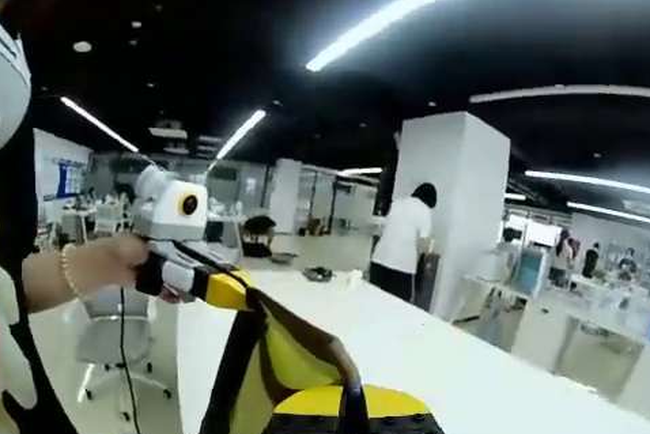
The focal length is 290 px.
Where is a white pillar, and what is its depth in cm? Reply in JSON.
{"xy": [287, 170], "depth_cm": 532.6}
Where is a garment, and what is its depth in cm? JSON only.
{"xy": [408, 221], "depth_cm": 228.9}
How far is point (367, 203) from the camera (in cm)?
533.7
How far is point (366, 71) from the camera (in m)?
2.537
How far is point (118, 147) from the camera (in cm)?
432.3
